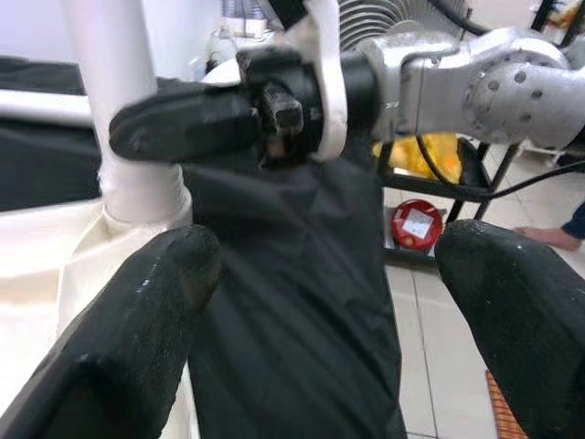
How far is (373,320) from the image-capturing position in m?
0.25

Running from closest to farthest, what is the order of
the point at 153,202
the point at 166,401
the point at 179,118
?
the point at 166,401
the point at 179,118
the point at 153,202

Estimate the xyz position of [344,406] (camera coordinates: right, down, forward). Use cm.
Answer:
(2.6, 10.0, 19.6)

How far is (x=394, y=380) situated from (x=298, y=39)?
19.3 cm

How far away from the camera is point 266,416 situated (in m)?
0.19

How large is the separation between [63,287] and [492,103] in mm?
252

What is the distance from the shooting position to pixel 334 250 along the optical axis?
289 mm

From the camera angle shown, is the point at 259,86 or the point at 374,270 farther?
the point at 374,270

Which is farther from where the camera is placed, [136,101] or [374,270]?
[374,270]

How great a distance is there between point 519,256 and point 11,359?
0.730 ft

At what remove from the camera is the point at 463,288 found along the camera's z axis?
90mm

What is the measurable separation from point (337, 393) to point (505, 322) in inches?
5.83

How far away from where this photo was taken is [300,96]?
16.5 centimetres

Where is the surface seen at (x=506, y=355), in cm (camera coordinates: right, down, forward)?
(4.2, 2.8, 7.4)

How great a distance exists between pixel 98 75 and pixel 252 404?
181mm

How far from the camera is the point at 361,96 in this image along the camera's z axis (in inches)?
7.41

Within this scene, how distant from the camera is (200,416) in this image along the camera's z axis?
183 millimetres

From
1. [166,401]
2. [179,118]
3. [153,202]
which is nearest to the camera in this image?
[166,401]

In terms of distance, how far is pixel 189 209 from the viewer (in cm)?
25.6

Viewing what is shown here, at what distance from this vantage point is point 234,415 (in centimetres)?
18.5

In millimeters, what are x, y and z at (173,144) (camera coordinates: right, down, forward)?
(-56, -33, 169)

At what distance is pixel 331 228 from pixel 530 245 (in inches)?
9.00
